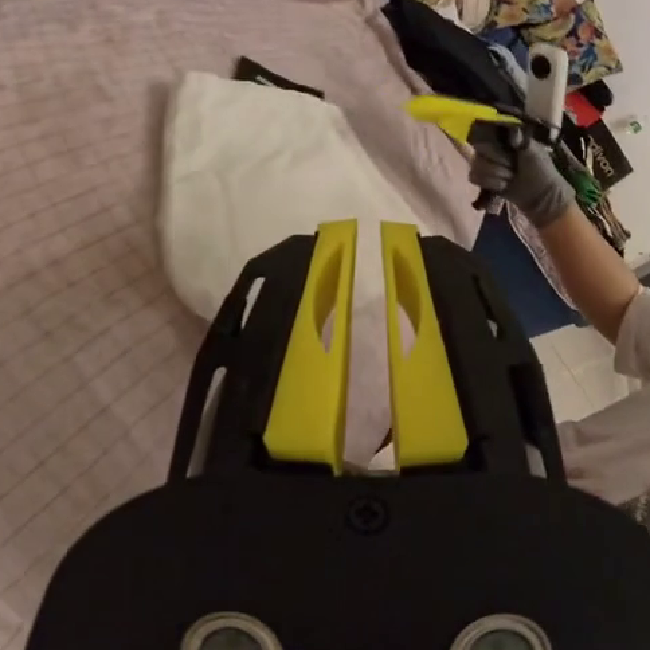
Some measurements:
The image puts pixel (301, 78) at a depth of 0.452 metres.
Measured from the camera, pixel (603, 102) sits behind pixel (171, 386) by 1.388 metres.
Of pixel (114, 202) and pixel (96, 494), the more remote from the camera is pixel (114, 202).
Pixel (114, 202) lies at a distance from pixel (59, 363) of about 0.128 metres.
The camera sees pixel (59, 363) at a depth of 0.213 metres.
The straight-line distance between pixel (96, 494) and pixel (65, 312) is 0.116 metres.
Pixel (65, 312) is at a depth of 0.222 metres.
